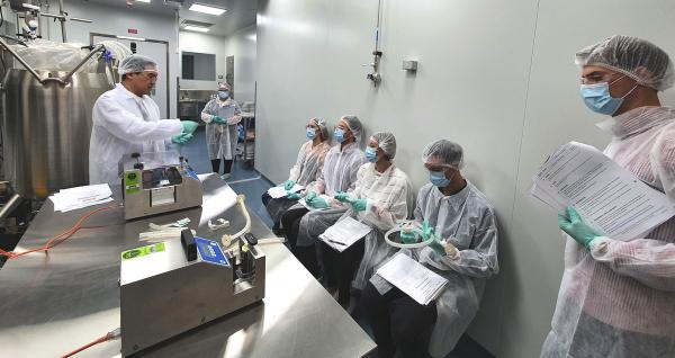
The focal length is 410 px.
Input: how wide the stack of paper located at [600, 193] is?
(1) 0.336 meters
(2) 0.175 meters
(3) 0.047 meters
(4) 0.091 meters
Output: (2) 0.175 meters
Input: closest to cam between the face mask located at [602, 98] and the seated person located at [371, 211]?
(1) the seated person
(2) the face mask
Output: (2) the face mask
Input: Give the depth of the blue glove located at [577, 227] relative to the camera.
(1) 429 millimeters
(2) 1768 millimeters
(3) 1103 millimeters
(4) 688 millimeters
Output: (3) 1103 millimeters
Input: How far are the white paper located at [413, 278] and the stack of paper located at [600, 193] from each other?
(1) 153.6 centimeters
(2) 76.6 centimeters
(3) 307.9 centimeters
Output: (2) 76.6 centimeters
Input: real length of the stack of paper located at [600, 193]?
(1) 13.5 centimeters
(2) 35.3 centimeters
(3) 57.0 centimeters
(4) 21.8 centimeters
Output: (2) 35.3 centimeters
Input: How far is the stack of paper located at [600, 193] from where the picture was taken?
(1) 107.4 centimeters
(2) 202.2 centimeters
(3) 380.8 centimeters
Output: (1) 107.4 centimeters
